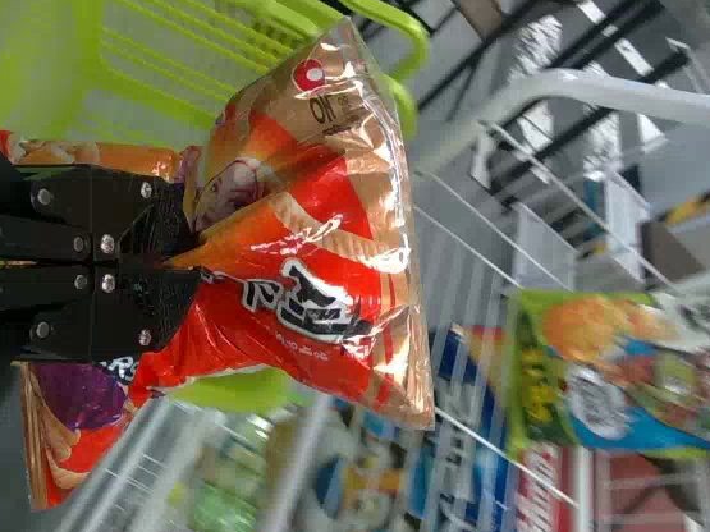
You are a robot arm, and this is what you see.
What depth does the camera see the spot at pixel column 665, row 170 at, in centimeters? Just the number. 217
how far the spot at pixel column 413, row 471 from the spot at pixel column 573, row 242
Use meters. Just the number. 2.19
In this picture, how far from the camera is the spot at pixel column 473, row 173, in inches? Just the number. 92
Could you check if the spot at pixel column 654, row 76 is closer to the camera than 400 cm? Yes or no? Yes.
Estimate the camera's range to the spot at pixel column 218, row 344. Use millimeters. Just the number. 172
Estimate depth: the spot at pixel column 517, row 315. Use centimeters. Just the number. 45
